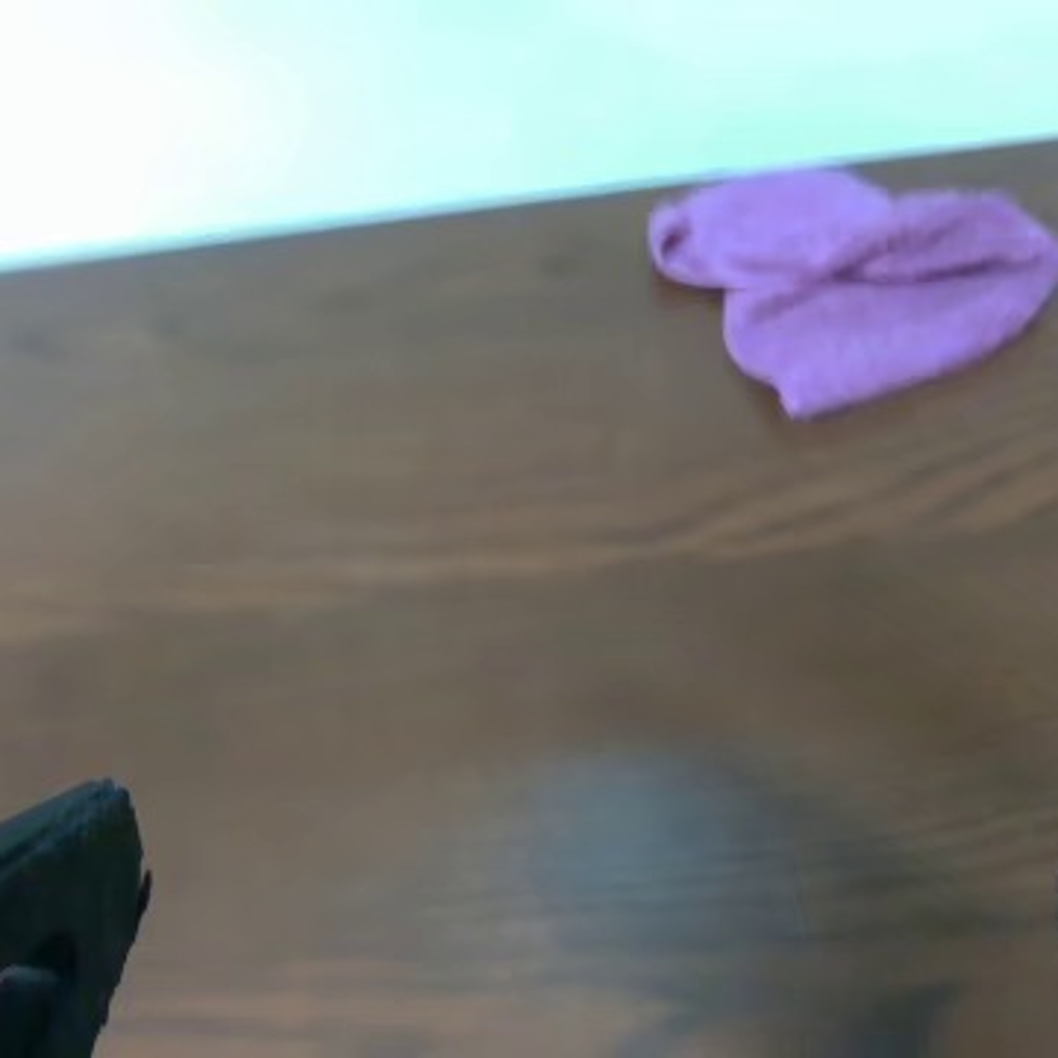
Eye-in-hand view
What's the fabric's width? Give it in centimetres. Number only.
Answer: 17.1
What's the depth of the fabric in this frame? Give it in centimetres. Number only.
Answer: 52.1
